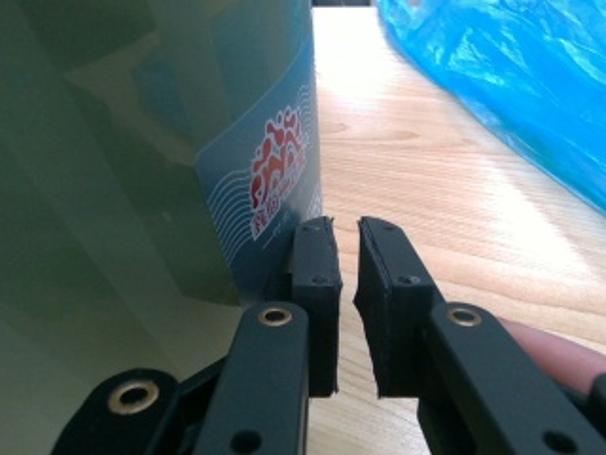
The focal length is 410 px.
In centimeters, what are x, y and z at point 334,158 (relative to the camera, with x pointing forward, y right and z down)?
(27.1, 2.1, -4.5)

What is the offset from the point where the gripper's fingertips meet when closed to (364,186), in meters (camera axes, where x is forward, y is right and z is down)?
(0.133, 0.026, -0.031)

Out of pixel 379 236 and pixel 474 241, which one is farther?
pixel 474 241

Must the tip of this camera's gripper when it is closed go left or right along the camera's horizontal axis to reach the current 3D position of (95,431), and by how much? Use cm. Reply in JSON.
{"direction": "left", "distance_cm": 3.7}

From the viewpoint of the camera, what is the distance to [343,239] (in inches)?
8.60

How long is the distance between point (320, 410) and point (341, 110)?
0.733 ft

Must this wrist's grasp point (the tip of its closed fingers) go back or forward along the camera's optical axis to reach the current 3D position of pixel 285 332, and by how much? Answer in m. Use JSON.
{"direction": "back", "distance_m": 0.045}

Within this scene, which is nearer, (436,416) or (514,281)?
(436,416)

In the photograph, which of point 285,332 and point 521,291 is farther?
point 521,291

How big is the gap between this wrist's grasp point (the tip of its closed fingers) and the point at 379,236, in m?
0.018

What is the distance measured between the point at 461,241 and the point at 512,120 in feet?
0.325

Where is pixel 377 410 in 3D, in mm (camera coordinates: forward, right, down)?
(153, 28, 69)

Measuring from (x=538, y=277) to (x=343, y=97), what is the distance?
206 mm

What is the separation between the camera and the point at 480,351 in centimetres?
6.1

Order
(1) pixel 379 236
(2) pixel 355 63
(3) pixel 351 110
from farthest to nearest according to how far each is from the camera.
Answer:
1. (2) pixel 355 63
2. (3) pixel 351 110
3. (1) pixel 379 236

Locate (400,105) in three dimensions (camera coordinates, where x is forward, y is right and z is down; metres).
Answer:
(0.305, 0.073, -0.091)

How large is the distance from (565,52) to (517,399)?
0.880 feet

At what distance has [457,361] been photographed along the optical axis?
0.195ft

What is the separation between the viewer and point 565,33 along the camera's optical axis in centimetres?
25.3

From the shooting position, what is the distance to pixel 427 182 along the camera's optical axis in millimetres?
238

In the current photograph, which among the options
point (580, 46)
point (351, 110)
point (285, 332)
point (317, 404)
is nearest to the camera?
point (285, 332)

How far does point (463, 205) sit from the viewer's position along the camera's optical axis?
0.722 feet

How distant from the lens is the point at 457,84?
29.4cm

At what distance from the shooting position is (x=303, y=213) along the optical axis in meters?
0.113

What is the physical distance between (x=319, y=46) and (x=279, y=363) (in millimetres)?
405

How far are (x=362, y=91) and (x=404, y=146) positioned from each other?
0.280 feet

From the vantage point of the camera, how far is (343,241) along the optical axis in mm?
217
